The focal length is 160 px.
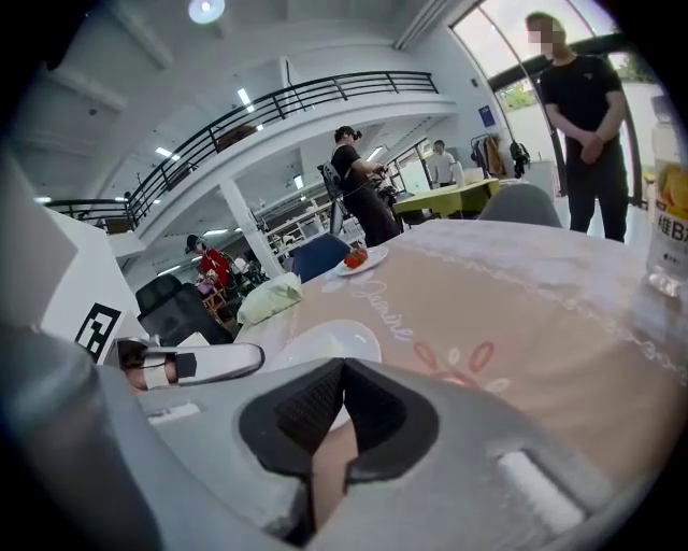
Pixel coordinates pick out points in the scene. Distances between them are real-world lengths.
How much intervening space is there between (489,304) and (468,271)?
0.251ft

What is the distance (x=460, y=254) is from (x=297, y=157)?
12.441 ft

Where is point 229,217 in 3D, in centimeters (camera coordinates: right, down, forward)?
(-305.4, -152.0, 365.4)

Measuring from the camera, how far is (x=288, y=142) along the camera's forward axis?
219.7cm

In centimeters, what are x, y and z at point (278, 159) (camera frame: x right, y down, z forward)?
(-128.0, -224.3, 264.7)

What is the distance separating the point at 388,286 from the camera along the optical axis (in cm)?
27.2

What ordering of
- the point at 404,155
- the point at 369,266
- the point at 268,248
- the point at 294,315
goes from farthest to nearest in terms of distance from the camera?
the point at 404,155 → the point at 268,248 → the point at 369,266 → the point at 294,315

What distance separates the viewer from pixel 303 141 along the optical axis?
2.29 m

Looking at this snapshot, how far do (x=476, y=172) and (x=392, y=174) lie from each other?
4076 millimetres

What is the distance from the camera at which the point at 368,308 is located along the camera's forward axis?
243 mm

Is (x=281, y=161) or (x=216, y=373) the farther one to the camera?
(x=281, y=161)

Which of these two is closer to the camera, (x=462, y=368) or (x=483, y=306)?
(x=462, y=368)

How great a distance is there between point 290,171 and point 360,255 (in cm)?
410.3

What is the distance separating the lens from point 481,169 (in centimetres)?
112.2

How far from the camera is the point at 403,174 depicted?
4.44 m

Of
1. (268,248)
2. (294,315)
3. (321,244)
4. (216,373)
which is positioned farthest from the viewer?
(268,248)

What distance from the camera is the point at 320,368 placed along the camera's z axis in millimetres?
84

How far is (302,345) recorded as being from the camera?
0.21m

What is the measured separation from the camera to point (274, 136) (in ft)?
6.91

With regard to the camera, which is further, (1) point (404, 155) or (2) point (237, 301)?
(1) point (404, 155)

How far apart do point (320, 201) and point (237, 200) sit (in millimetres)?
1573

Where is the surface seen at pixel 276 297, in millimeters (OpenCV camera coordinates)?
(-156, 51, 355)

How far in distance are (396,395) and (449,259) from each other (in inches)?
10.47
